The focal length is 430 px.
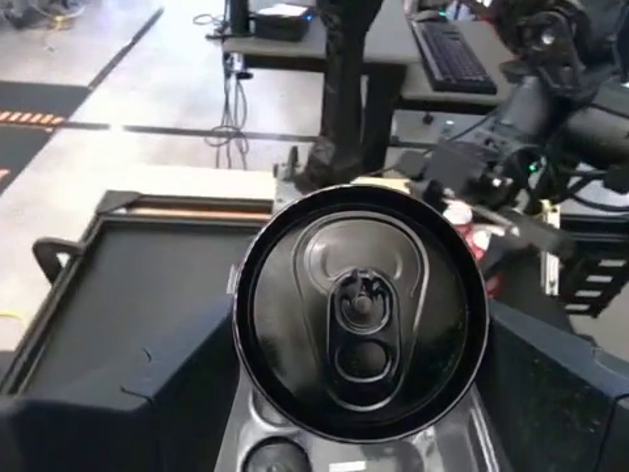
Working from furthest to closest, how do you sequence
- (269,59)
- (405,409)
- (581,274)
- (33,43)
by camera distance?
(33,43), (269,59), (581,274), (405,409)

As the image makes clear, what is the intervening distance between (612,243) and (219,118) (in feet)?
8.610

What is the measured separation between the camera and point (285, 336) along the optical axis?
0.311ft

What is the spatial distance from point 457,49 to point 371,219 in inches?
51.98

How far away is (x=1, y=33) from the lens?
12.857ft

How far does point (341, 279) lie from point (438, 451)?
0.461 metres

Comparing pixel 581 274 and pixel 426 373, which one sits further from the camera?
pixel 581 274

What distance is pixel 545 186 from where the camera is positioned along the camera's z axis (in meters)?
0.400

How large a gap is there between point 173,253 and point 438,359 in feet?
2.149

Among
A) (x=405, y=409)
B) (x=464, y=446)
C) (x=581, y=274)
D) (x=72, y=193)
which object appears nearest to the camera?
(x=405, y=409)

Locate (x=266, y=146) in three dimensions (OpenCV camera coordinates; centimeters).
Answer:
(-29.1, -54.8, 260.9)

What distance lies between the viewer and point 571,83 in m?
0.335

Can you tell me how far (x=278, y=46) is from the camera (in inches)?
40.68

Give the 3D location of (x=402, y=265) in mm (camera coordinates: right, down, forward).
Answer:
(20, 7, 97)

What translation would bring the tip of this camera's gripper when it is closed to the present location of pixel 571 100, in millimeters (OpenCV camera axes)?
(201, -133, 237)

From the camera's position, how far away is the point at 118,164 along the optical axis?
2.475 metres

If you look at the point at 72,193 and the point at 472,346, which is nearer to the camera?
the point at 472,346

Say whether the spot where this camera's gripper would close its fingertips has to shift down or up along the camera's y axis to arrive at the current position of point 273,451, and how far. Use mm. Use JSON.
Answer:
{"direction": "down", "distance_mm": 146}

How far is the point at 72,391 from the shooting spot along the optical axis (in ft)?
0.199

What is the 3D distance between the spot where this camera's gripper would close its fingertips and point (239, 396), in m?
0.463

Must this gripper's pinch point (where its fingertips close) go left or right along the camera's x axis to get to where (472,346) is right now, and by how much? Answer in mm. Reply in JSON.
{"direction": "right", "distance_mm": 23}

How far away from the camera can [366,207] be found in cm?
10.1

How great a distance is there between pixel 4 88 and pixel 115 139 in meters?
1.209

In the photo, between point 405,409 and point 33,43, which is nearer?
point 405,409

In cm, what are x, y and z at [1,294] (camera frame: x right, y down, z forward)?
(-129.0, 24.1, 175.5)

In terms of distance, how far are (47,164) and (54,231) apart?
62.6 centimetres

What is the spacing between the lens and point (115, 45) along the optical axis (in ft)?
12.699
